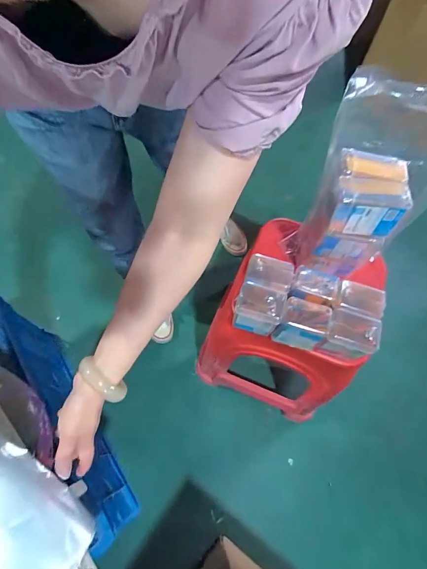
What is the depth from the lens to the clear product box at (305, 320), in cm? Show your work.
Opposite edges: (281, 318), (327, 331)
True span parallel to the image plane ≈ 8.5 cm
Span in the image = √((327 - 281)² + (331 - 318)²) = 48 px
Focal length ≈ 320 px
Depth = focal length · true span / span in the image = 320 · 8.5 / 48 = 56.7 cm
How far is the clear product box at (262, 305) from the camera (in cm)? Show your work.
Opposite edges: (265, 287), (251, 332)
True span parallel to the image plane ≈ 8.4 cm
Span in the image = √((265 - 251)² + (332 - 287)²) = 47 px
Depth = focal length · true span / span in the image = 320 · 8.4 / 47 = 57.2 cm
